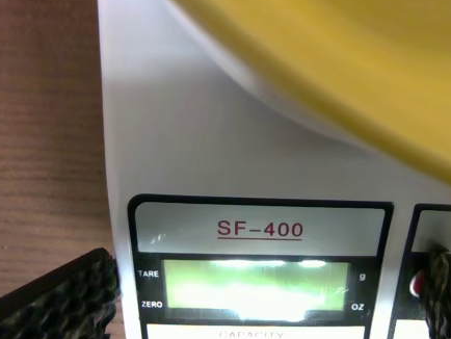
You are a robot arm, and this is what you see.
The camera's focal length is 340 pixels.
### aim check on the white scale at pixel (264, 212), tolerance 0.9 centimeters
No.

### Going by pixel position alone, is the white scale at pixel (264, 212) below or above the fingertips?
Above.

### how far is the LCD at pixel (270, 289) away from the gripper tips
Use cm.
0.4 centimeters.

